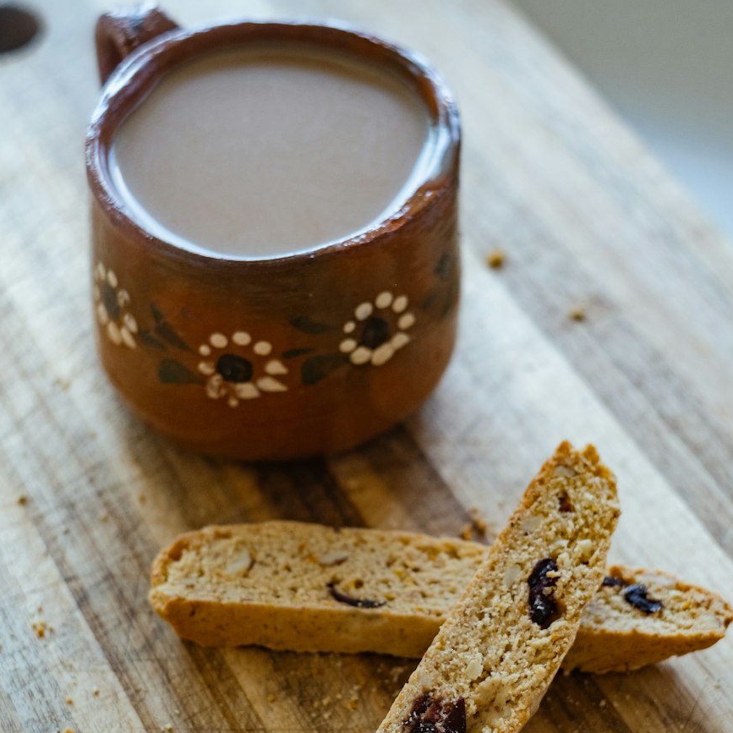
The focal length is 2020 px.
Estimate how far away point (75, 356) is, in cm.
49.6
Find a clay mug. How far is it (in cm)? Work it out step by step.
Location: (281, 307)
Opposite edges: (151, 2), (345, 448)
Span in pixels = √((345 - 151)² + (448 - 2)²) = 486 px
Actual span ≈ 10.6 cm
Depth = focal length · actual span / span in pixels = 2020 · 10.6 / 486 = 44.1 cm
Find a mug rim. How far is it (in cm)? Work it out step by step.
Location: (281, 32)
Opposite edges: (88, 128), (457, 121)
Span in pixels = √((457 - 88)² + (128 - 121)²) = 369 px
Actual span ≈ 8.2 cm
Depth = focal length · actual span / span in pixels = 2020 · 8.2 / 369 = 44.9 cm
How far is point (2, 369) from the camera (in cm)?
49.2
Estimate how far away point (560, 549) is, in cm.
43.3
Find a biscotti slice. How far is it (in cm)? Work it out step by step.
Location: (393, 598)
Opposite edges: (155, 577), (728, 623)
Span in pixels = √((728 - 155)² + (623 - 577)²) = 575 px
Actual span ≈ 12.5 cm
Depth = focal length · actual span / span in pixels = 2020 · 12.5 / 575 = 43.9 cm
